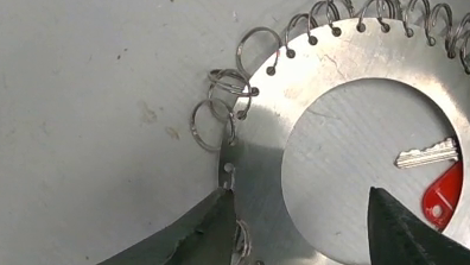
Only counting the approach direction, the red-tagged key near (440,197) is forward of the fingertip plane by 41 millimeters.
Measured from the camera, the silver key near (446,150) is 224 millimeters away.
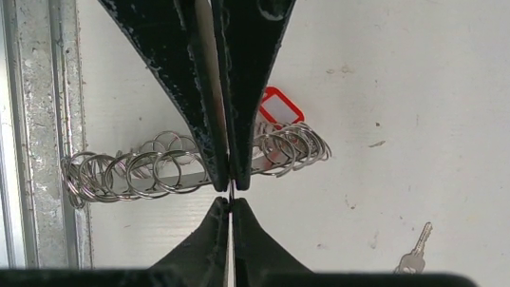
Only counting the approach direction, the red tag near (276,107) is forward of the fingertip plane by 135 millimeters.
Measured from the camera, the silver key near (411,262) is 331 millimeters away.
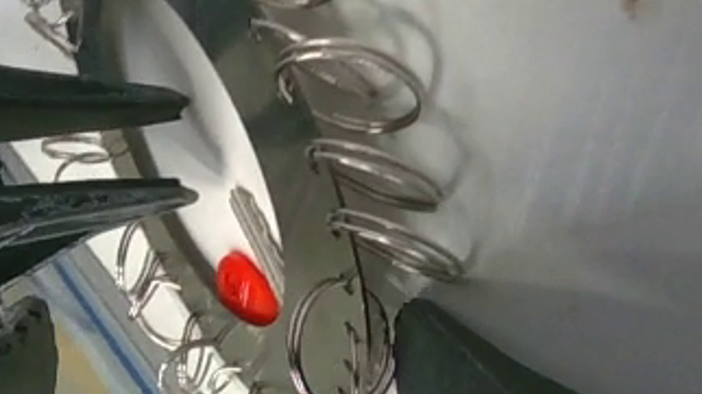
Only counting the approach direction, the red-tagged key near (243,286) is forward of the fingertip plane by 37 millimeters.
